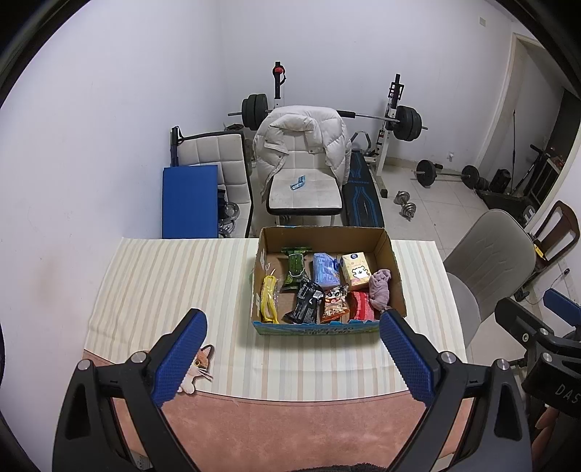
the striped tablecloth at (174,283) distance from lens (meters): 0.591
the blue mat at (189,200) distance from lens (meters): 0.996
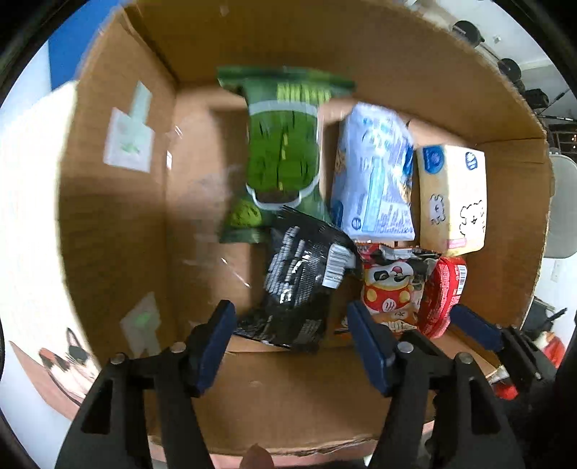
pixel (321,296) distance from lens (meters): 0.161
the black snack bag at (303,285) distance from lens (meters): 0.157
